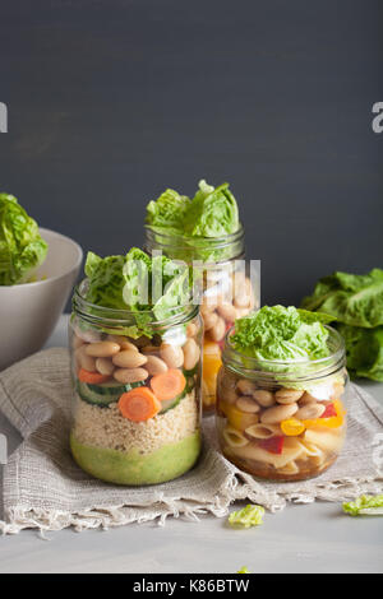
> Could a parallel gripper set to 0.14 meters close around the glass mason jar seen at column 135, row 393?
Yes
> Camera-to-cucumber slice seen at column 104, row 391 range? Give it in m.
0.810 meters
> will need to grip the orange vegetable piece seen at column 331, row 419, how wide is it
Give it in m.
0.017 meters
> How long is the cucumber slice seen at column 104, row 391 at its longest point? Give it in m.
0.041 meters
